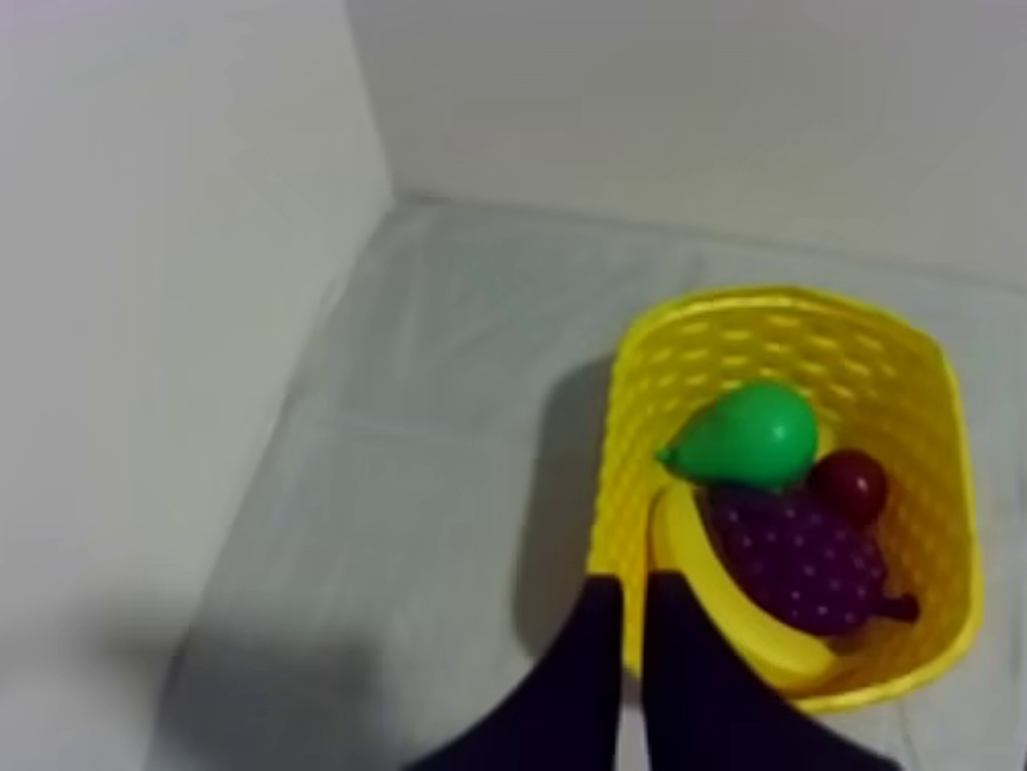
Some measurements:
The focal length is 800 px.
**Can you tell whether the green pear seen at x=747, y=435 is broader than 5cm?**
yep

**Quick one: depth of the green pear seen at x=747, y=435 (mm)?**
Looks like 468mm.

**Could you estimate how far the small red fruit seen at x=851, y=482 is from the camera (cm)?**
Depth: 45.2cm.

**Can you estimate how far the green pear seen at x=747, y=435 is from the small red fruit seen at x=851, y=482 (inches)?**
Roughly 2.7in in a straight line.

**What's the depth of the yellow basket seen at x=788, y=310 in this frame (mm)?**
Approximately 465mm.

